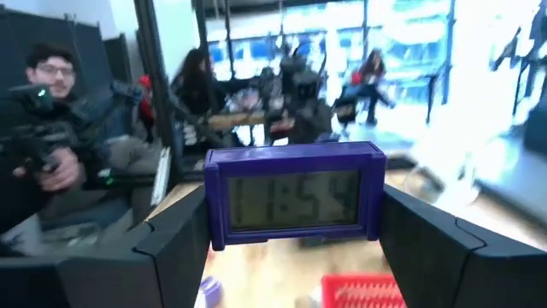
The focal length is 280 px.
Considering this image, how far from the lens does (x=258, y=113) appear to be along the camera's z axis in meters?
1.78

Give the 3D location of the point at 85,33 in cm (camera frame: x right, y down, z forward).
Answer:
(-207.0, -130.6, 304.8)

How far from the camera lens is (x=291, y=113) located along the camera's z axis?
1.711ft

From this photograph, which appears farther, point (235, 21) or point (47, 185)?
point (235, 21)

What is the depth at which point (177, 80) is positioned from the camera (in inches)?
74.57

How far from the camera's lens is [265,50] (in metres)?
3.96

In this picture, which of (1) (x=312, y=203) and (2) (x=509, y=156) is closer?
(1) (x=312, y=203)

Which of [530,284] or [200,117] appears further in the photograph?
[200,117]

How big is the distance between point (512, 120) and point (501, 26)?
3.923 ft

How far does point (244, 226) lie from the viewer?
102 mm

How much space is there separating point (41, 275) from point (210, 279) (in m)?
0.38

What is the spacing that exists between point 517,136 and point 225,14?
402.6cm

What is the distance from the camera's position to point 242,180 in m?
0.10

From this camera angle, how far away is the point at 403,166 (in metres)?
0.73

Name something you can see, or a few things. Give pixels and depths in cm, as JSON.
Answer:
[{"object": "purple clock", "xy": [294, 204], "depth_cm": 9.9}]

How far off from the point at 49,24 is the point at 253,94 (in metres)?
2.28

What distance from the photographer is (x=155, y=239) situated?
0.210 ft

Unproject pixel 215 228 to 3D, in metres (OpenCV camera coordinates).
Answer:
(-0.019, 0.026, 0.096)
